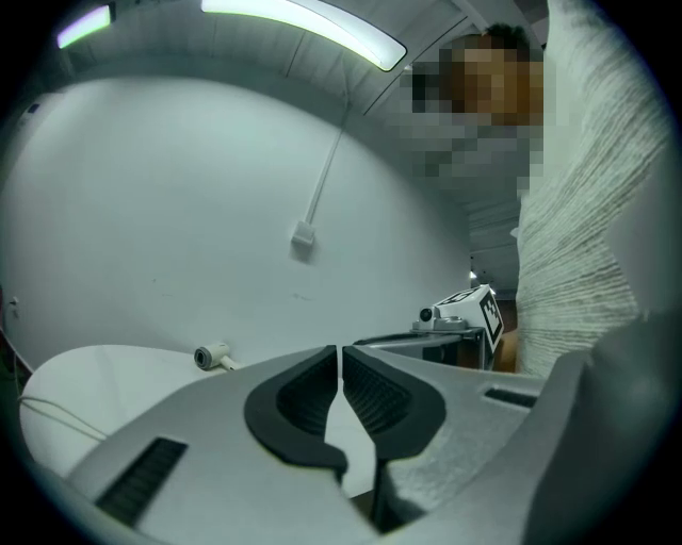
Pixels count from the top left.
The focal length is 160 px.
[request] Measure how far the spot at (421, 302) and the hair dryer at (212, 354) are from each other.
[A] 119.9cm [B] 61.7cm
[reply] [A]
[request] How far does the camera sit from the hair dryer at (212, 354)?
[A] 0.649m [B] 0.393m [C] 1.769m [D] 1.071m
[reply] [B]
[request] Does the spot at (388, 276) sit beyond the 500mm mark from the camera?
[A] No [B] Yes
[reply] [B]
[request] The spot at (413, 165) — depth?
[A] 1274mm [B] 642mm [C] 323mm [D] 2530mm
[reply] [A]
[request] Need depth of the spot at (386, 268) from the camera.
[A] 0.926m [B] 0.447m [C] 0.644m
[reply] [A]
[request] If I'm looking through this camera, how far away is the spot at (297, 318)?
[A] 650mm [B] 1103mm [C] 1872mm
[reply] [A]
